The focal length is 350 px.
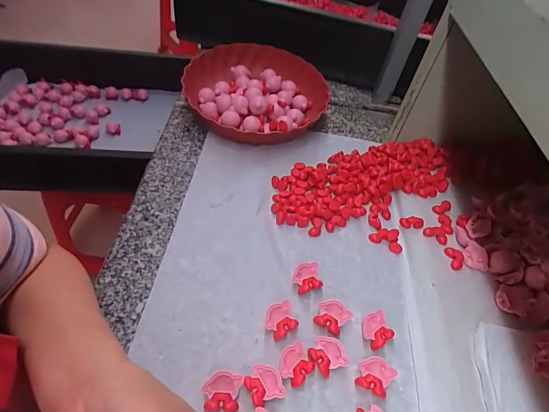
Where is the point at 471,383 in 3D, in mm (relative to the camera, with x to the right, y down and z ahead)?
(201, 181, 355)

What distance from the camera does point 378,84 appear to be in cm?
66.6

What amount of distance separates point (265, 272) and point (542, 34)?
0.346m

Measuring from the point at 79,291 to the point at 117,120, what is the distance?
0.748m

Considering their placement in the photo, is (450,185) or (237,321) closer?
(237,321)

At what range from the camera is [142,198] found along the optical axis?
0.473 metres

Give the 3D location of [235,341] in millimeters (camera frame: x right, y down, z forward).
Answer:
(-42, 144, 370)

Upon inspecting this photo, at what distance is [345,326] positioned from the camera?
390 mm

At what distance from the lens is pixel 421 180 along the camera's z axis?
0.526 metres

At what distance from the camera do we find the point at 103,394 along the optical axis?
0.648 ft

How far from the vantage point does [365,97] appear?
2.273 ft

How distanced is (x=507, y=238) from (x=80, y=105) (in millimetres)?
993

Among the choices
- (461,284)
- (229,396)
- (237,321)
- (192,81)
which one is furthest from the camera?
(192,81)

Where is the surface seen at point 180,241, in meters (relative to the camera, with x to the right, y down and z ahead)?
(-0.119, 0.044, 0.439)

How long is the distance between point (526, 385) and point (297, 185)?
1.135 feet

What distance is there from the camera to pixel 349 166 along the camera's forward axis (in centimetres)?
53.4

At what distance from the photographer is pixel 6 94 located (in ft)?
2.905

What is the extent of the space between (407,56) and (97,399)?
650mm

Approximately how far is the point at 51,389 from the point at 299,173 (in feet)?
1.265

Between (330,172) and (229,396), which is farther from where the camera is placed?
(330,172)

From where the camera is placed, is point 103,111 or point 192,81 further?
point 103,111

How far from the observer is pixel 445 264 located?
0.447 meters

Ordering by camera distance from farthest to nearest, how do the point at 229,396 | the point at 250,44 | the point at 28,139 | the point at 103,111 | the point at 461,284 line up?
1. the point at 103,111
2. the point at 28,139
3. the point at 250,44
4. the point at 461,284
5. the point at 229,396
